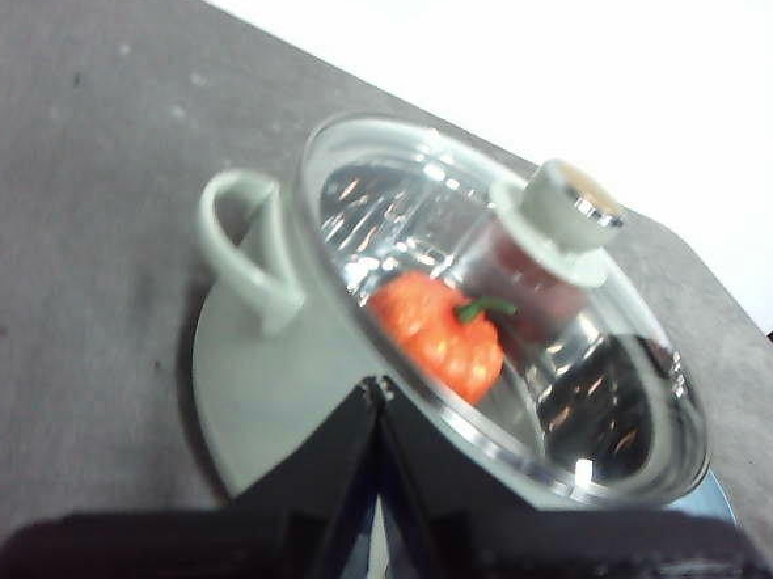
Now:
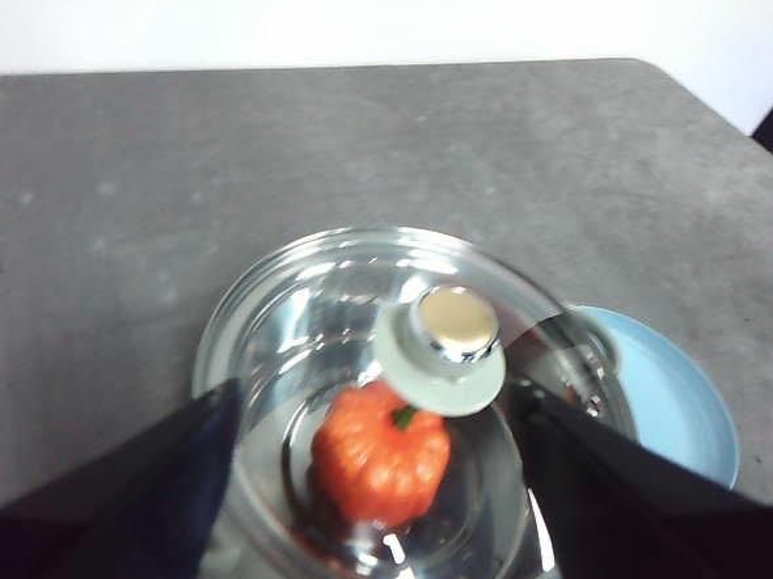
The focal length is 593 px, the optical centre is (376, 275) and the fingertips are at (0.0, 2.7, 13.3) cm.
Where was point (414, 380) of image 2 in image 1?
[529, 235]
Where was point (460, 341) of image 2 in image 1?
[591, 201]
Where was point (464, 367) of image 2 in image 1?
[585, 229]
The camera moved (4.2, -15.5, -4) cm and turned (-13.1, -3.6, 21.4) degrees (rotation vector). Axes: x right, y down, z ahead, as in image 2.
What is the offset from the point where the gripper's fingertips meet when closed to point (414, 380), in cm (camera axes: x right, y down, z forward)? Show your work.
Match in image 1: (529, 235)
Lens distortion: small
Without the rotation = (529, 235) rotated by (13.1, 3.6, -21.4) degrees = (525, 30)
Disparity in y = 30 - 380 = -350 px
Pixels from centre = 30 - 275 = -245 px
Depth = (focal length * move down - pixels from centre * move ahead) / disparity = (593 * (-15.5) - (-245) * (-4)) / (-350) = (-9191.5 - 980) / (-350) = -10171.5 / (-350) = 29.1 cm
Right of the camera = (x - centre x) * depth / focal length = (414 - 376) * 29.1 / 593 = 1.9 cm
Down from the camera = (y - centre y) * depth / focal length = (380 - 275) * 29.1 / 593 = 5.2 cm
Offset = (right, down, depth) - fingertips = (1.9, 5.2, 29.1) - (0.0, 2.7, 13.3) = (1.9, 2.5, 15.8) cm
If I closed now, would that point be between the fingertips? no
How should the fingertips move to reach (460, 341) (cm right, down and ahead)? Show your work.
Match in image 1: (591, 201)
Lens distortion: small
Without the rotation = (591, 201) rotated by (13.1, 3.6, -21.4) degrees = (578, -34)
Disparity in y = -34 - 341 = -375 px
Pixels from centre = -34 - 275 = -309 px
Depth = (focal length * move down - pixels from centre * move ahead) / disparity = (593 * (-15.5) - (-309) * (-4)) / (-375) = (-9191.5 - 1236) / (-375) = -10427.5 / (-375) = 27.8 cm
Right of the camera = (x - centre x) * depth / focal length = (460 - 376) * 27.8 / 593 = 3.9 cm
Down from the camera = (y - centre y) * depth / focal length = (341 - 275) * 27.8 / 593 = 3.1 cm
Offset = (right, down, depth) - fingertips = (3.9, 3.1, 27.8) - (0.0, 2.7, 13.3) = (3.9, 0.4, 14.5) cm
If I closed now, would that point be between the fingertips? no
